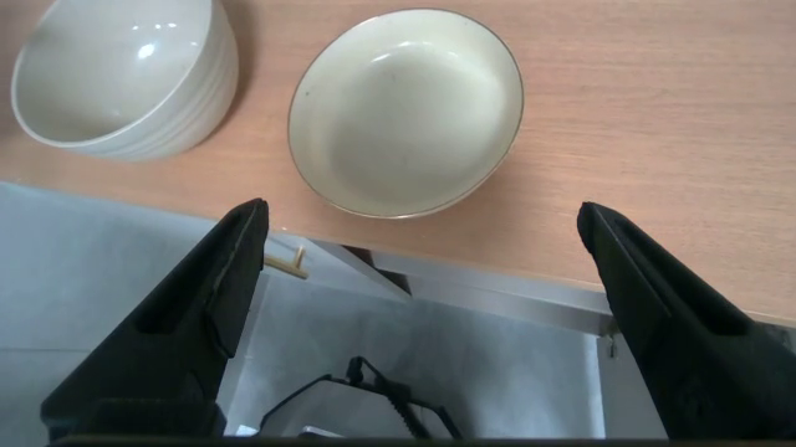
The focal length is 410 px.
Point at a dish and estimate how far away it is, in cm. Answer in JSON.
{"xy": [404, 106], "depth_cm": 28.2}
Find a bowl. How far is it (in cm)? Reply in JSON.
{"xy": [118, 75], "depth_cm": 30.7}
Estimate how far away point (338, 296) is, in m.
1.066
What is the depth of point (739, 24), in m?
0.258
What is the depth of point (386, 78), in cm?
29.3
